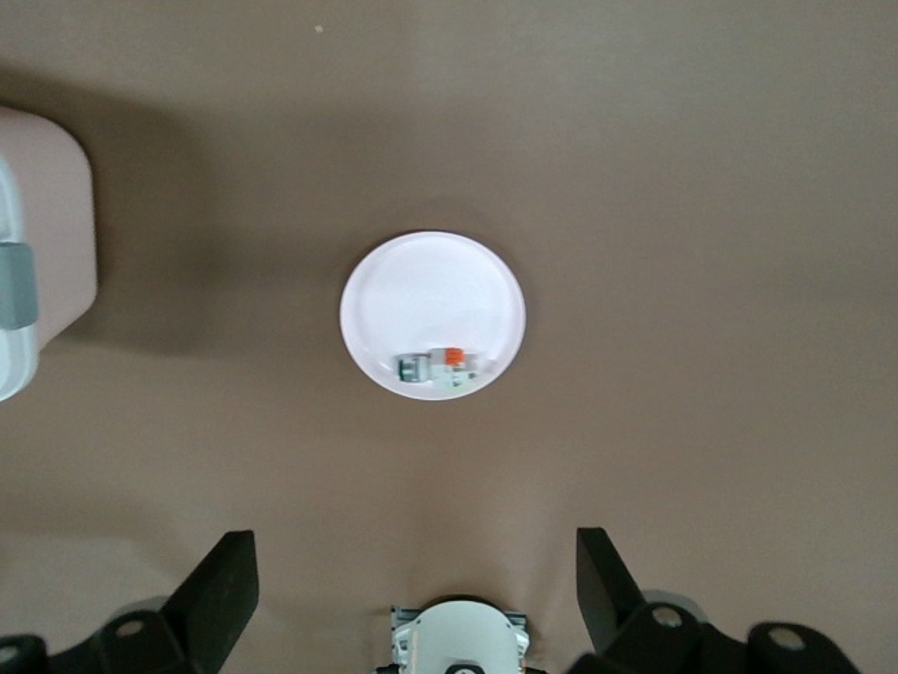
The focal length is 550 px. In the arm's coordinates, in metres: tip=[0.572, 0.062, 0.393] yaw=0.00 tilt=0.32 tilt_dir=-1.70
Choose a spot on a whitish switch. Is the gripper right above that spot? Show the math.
Whitish switch: pixel (448, 367)
Spot straight below the gripper: (453, 228)
Gap right in the image: about -0.004 m
Gap up in the image: about -0.134 m
Image right, in the arm's axes = (cos(yaw), sin(yaw)) = (cos(0.00), sin(0.00)) = (1.000, 0.000)
Image up, in the arm's axes = (-sin(yaw), cos(yaw)) = (0.000, 1.000)
Move = gap right * image right + gap up * image up = -0.004 * (1.000, 0.000) + (-0.134) * (0.000, 1.000) = (-0.004, -0.134) m
Target = tip + move = (0.572, 0.062) + (-0.004, -0.134) = (0.568, -0.072) m
Distance to move = sqrt((-0.004)^2 + (-0.134)^2) = 0.134 m
Lined up (within 0.02 m)? 0.134 >= 0.02, so no
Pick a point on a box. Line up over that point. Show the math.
Box: pixel (38, 252)
Spot straight below the gripper: (453, 228)
Gap right in the image: about -0.317 m
Gap up in the image: about 0.010 m (as if seen from straight overhead; perspective puts the point's pixel below the landing spot)
Image right, in the arm's axes = (cos(yaw), sin(yaw)) = (cos(0.00), sin(0.00)) = (1.000, 0.000)
Image up, in the arm's axes = (-sin(yaw), cos(yaw)) = (0.000, 1.000)
Move = gap right * image right + gap up * image up = -0.317 * (1.000, 0.000) + 0.010 * (0.000, 1.000) = (-0.317, 0.010) m
Target = tip + move = (0.572, 0.062) + (-0.317, 0.010) = (0.255, 0.072) m
Distance to move = sqrt((-0.317)^2 + 0.010^2) = 0.317 m
Lined up before the move (within 0.02 m)? 0.317 >= 0.02, so no
